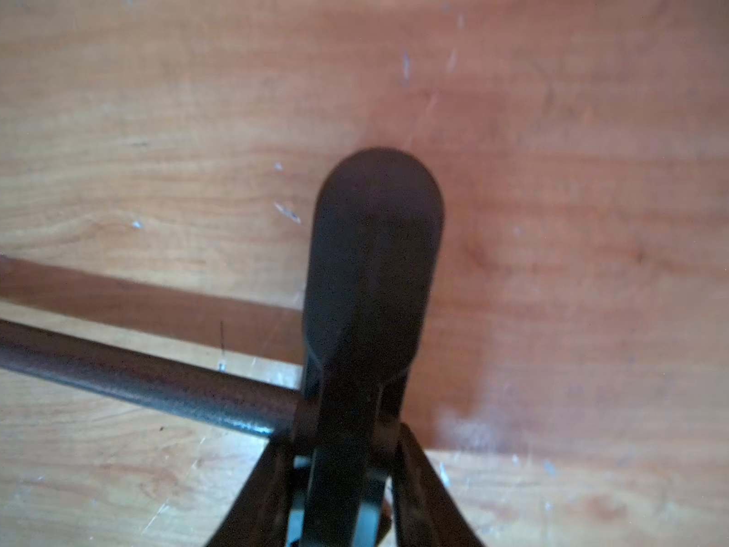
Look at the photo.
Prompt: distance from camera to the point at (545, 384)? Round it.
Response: The point at (545, 384) lies at roughly 9 cm from the camera.

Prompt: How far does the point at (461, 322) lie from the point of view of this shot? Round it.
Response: From where the picture was taken, the point at (461, 322) is about 9 cm away.

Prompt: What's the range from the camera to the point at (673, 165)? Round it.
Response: Seen from the camera, the point at (673, 165) lies at a depth of 8 cm.

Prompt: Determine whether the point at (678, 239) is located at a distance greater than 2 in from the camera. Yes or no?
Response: Yes

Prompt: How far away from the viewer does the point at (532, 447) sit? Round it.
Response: Relative to the camera, the point at (532, 447) sits at a depth of 10 cm.

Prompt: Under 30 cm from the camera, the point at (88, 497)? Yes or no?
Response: Yes

